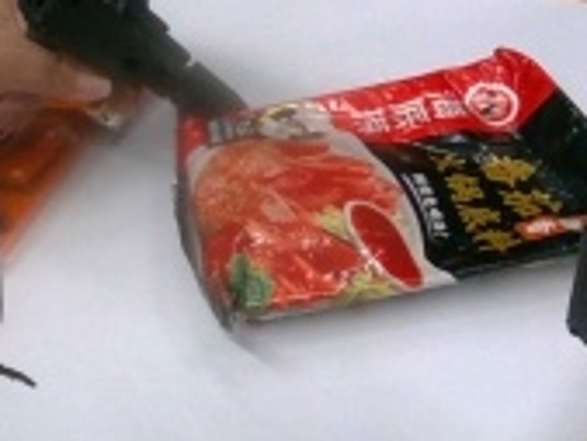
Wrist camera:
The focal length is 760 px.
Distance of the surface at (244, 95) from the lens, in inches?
18.8in
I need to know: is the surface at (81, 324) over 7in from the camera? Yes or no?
yes
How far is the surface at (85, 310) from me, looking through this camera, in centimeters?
35.4cm
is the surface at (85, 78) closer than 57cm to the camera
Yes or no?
yes
